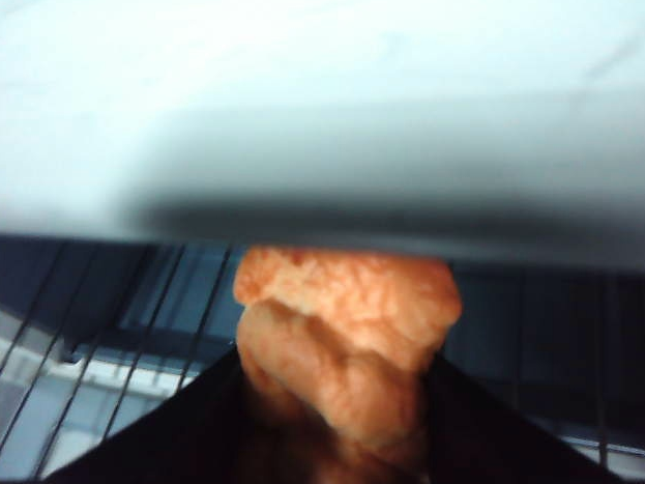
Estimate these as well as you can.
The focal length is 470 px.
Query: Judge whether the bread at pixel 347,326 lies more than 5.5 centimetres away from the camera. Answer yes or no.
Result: yes
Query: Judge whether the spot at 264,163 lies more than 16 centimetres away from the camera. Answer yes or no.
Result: no
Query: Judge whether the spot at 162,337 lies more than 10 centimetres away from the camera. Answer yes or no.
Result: yes
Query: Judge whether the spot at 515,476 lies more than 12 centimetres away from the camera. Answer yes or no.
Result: no
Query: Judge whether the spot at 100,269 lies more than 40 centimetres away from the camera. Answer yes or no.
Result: no
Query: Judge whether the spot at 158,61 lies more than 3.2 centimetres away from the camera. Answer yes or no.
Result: yes
